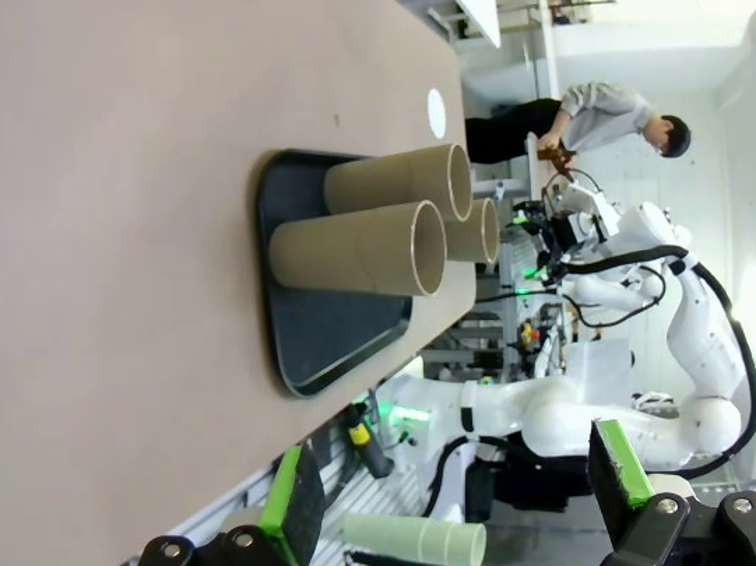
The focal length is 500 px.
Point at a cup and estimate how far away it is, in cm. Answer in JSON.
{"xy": [389, 249], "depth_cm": 42.0}
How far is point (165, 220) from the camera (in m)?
0.360
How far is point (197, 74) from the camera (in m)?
0.382
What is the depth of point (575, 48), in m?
3.571
